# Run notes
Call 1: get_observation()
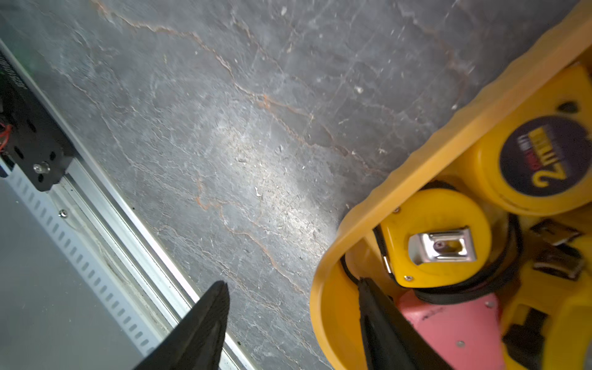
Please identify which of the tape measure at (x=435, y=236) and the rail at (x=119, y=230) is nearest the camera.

tape measure

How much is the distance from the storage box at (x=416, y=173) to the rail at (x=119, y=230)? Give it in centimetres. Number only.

27

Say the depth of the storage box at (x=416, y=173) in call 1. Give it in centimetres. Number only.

8

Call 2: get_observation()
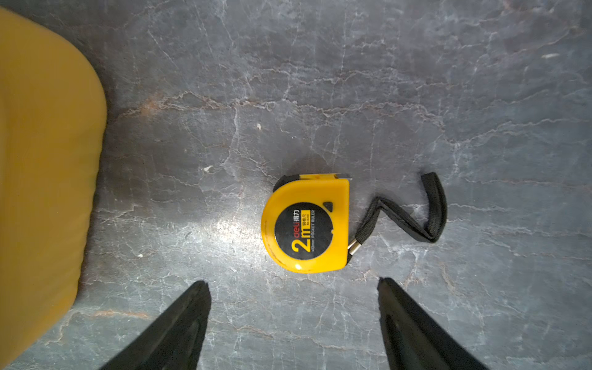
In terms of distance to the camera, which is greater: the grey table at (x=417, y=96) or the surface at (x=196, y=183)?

surface at (x=196, y=183)

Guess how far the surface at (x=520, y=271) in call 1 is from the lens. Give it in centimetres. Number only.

12

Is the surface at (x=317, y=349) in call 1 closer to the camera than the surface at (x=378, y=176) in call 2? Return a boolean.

false

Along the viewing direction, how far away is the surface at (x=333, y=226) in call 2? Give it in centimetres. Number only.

13

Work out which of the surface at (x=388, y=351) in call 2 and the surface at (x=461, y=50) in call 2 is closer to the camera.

surface at (x=388, y=351) in call 2

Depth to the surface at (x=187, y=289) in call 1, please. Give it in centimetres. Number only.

21

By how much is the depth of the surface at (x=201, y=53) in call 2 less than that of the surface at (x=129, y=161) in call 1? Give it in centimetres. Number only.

6

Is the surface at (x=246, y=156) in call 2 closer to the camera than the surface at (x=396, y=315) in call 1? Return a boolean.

false

